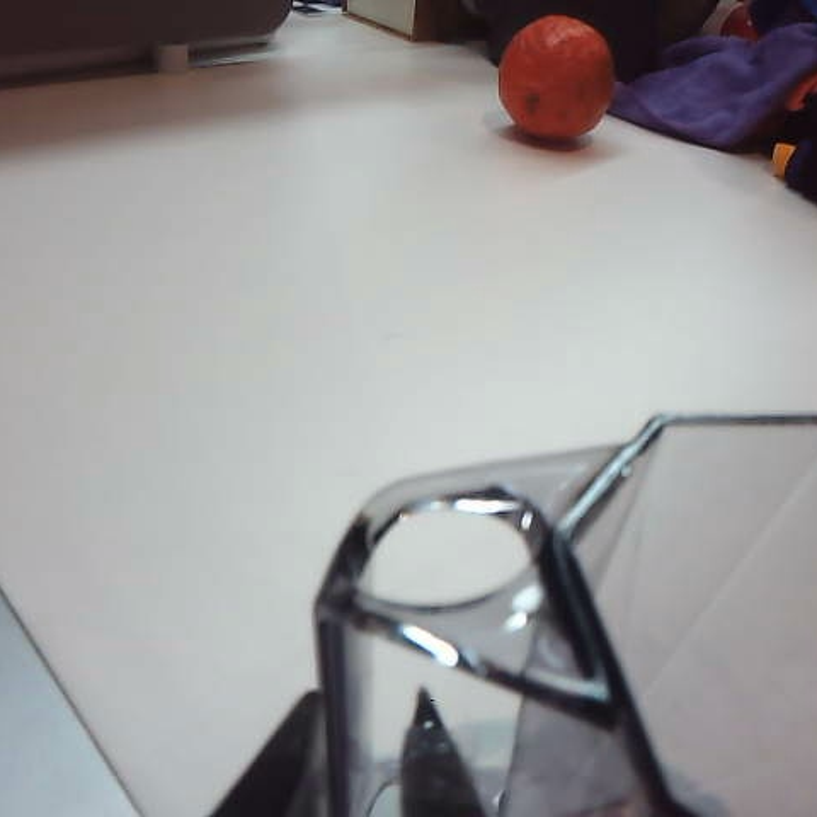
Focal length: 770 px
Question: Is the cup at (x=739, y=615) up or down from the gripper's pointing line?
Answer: down

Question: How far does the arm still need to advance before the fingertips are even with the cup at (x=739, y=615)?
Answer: about 10.2 cm

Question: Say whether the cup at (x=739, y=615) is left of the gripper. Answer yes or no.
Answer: no

